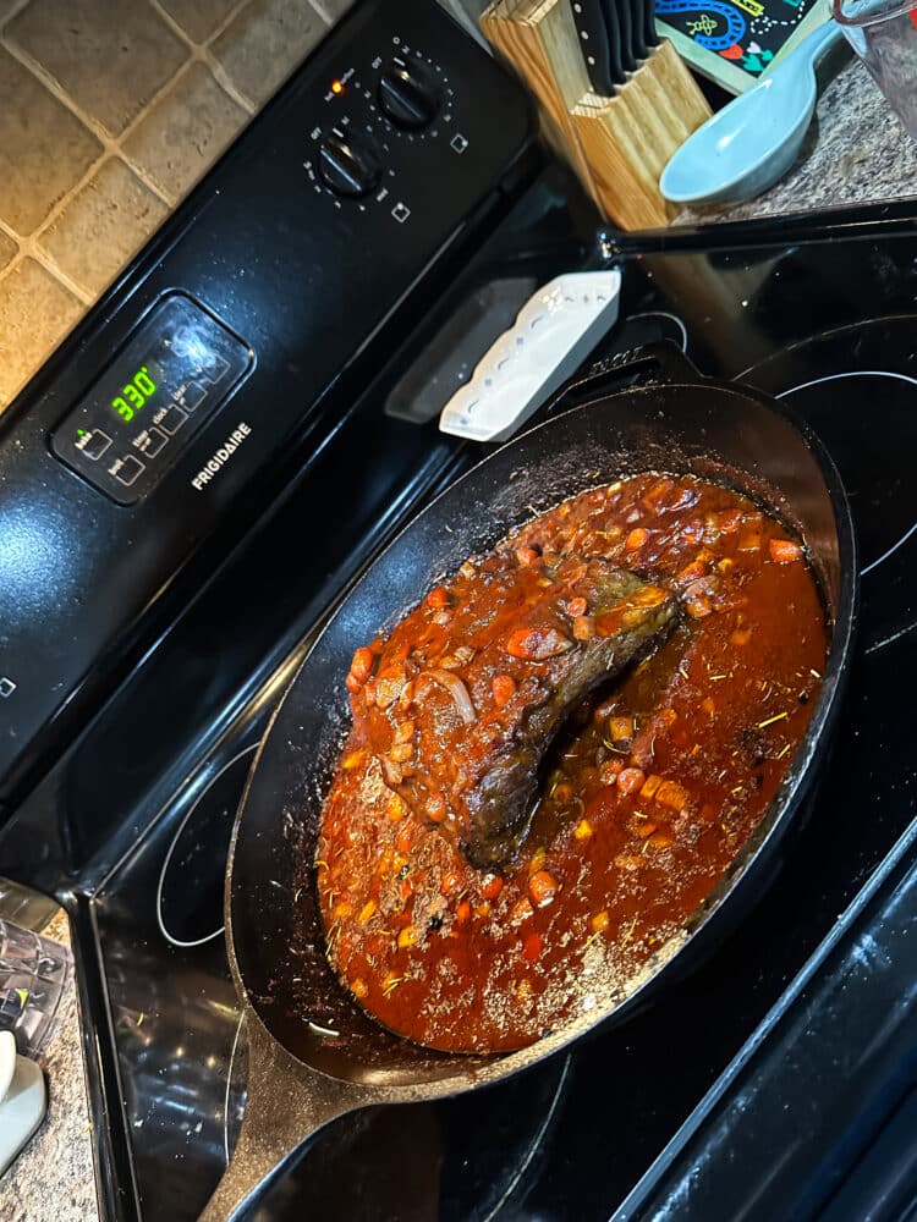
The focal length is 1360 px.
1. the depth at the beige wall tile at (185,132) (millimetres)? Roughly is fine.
965 mm
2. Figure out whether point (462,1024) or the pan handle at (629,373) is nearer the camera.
Point (462,1024)
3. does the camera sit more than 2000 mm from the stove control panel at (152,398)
No
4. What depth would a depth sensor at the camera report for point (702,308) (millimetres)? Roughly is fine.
1053 mm
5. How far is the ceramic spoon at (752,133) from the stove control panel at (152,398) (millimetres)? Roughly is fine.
512 mm
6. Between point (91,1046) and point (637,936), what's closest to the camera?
Point (637,936)
